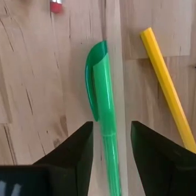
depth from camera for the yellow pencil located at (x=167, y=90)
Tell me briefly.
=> About 11.6 centimeters.
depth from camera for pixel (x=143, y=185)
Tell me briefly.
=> About 8.5 centimeters.
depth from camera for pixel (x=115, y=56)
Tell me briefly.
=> About 12.0 centimeters.
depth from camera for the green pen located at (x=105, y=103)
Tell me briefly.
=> About 12.0 centimeters.
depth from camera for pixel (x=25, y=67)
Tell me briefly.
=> About 12.7 centimeters.
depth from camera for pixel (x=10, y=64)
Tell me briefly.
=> About 12.8 centimeters.
